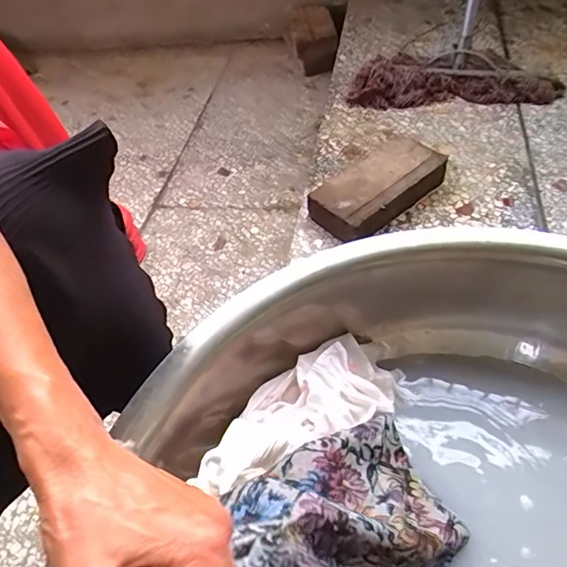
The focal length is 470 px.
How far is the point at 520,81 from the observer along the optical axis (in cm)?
90.7

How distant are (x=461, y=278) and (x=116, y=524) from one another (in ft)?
1.344

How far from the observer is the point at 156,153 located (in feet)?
3.648

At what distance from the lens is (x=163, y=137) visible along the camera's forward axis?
3.769 ft

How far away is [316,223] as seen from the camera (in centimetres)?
75.2

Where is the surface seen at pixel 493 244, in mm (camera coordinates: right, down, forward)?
(217, -41, 487)

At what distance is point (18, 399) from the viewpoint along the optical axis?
0.749 ft

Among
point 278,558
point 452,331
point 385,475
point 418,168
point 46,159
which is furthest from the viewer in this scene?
point 418,168

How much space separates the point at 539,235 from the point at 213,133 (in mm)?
846

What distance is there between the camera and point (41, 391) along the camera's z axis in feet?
0.772

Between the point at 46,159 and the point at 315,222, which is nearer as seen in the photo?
the point at 46,159

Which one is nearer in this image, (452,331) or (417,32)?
(452,331)

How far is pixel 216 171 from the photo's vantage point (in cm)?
103.6

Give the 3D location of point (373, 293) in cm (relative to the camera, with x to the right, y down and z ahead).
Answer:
(9.9, 1.0, 51.7)

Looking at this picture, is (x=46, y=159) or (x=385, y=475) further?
(x=385, y=475)

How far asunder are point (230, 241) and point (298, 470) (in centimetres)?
56.2

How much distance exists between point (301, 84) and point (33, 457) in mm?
1161

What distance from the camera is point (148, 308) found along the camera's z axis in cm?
46.9

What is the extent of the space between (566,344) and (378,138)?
0.521 m

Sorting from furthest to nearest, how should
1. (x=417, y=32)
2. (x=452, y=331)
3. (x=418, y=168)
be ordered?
(x=417, y=32) > (x=418, y=168) > (x=452, y=331)

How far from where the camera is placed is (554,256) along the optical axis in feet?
1.556

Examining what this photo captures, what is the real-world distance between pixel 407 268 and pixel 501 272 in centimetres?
9.7

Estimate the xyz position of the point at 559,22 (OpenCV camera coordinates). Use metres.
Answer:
(0.683, -0.646, 1.165)
